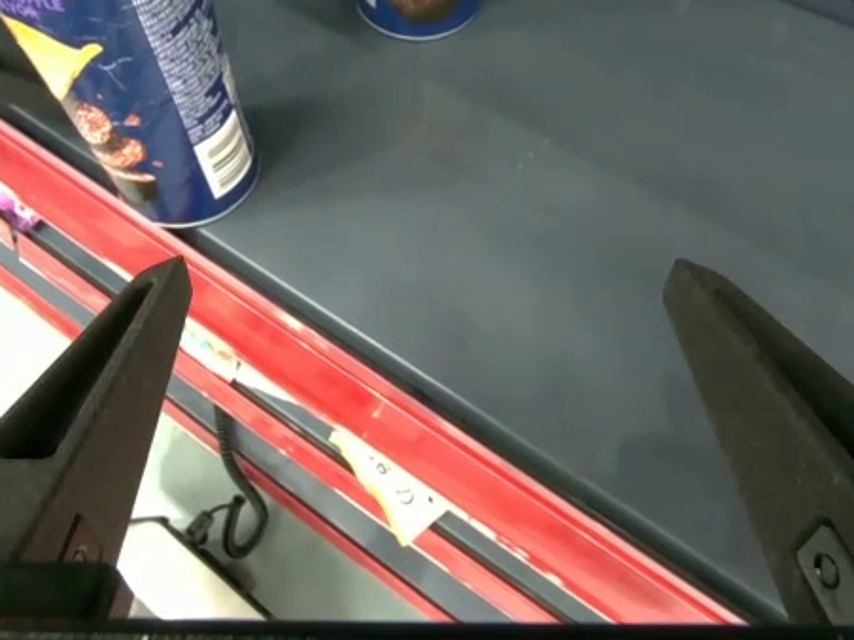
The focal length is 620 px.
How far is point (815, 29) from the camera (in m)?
0.320
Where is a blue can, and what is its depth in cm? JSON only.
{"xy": [108, 19], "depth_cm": 17.0}
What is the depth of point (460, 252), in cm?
26.1
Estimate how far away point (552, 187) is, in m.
0.275
